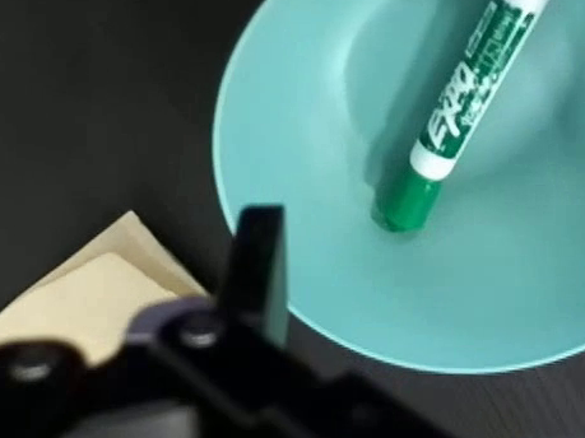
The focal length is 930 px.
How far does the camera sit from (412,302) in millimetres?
351

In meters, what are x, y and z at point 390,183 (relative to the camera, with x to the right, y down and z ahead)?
(0.039, -0.014, 0.364)

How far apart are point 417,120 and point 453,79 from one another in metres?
0.038

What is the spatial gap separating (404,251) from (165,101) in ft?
0.361

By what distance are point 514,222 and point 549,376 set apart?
0.094 m

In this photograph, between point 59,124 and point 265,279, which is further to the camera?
point 59,124

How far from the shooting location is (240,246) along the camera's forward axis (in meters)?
0.142

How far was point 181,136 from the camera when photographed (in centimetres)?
37.3

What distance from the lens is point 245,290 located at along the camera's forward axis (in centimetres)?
12.9

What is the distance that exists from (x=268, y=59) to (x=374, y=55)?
60 millimetres

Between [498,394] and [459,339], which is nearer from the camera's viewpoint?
[459,339]

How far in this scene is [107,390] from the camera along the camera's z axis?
11.4 centimetres

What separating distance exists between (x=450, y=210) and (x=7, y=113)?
0.179 metres

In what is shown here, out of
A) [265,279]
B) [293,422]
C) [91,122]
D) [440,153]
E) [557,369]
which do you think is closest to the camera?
[293,422]

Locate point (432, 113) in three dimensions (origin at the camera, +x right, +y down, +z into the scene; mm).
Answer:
(54, -40, 353)

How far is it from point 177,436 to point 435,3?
247 mm

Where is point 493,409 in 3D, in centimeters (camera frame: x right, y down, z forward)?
(9.3, 8.7, 43.3)

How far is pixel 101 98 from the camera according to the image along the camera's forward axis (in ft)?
1.206

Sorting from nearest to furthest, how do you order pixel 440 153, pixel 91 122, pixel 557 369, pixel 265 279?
1. pixel 265 279
2. pixel 440 153
3. pixel 91 122
4. pixel 557 369

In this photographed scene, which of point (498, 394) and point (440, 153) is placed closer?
point (440, 153)

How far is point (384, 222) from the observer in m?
0.364

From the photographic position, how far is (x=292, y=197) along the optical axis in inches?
13.33

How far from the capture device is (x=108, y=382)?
116 mm
